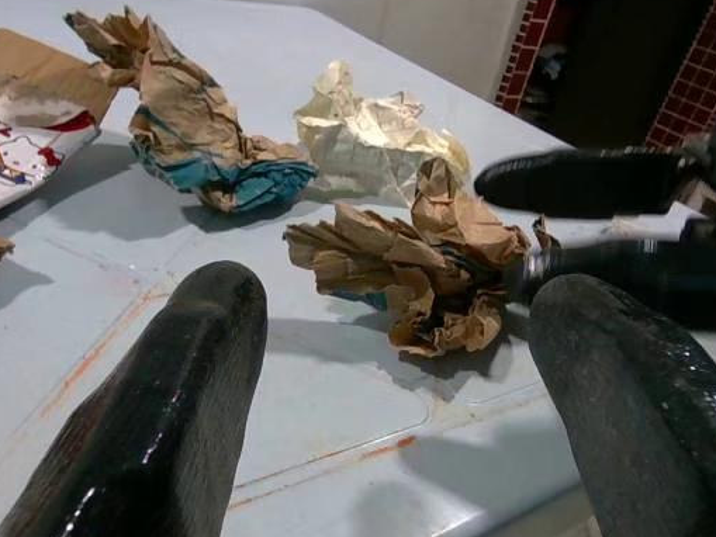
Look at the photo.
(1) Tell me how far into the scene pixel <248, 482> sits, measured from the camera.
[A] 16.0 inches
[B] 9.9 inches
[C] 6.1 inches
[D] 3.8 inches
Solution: [C] 6.1 inches
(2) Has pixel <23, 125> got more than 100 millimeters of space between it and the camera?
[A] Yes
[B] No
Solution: [A] Yes
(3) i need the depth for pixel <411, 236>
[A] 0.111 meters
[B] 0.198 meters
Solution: [B] 0.198 meters
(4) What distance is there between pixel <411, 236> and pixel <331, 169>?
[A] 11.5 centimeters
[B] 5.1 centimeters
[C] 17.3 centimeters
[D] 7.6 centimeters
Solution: [A] 11.5 centimeters
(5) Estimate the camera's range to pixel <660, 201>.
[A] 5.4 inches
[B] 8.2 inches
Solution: [B] 8.2 inches
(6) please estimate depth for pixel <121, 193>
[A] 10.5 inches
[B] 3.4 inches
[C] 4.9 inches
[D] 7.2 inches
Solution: [A] 10.5 inches
